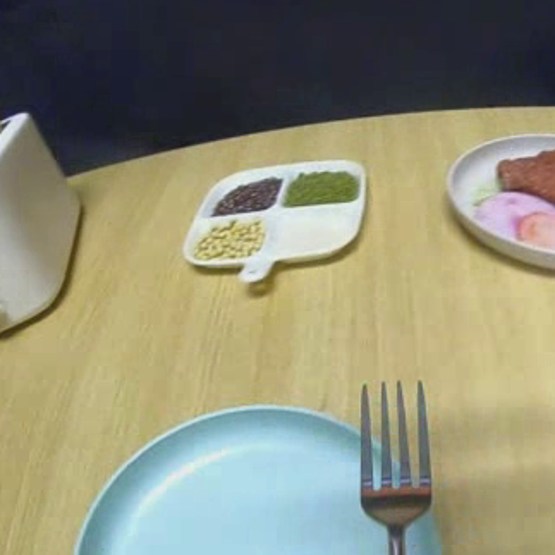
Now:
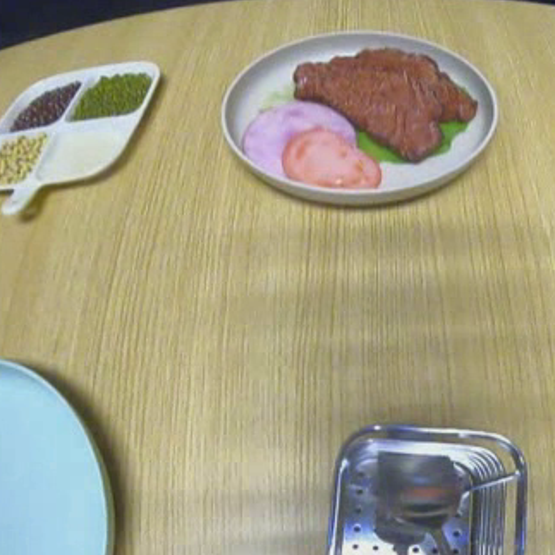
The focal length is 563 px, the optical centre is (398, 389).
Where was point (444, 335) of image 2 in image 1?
out of view
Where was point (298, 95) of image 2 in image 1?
[505, 187]
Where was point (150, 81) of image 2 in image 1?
[356, 176]
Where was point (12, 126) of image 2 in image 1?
[215, 212]
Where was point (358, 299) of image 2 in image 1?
out of view
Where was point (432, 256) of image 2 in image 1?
out of view
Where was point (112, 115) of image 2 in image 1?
[331, 203]
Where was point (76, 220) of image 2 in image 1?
[317, 294]
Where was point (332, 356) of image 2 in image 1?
out of view
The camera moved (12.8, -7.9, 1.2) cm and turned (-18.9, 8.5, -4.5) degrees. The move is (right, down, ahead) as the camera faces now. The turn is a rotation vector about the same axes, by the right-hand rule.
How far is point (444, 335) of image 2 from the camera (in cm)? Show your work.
In image 1: out of view, so can't triangulate
Depth by eye: about 33.3 cm
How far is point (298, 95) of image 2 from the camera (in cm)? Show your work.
In image 1: (505, 187)
Lens distortion: too large to triangulate
Depth by eye: about 36.4 cm
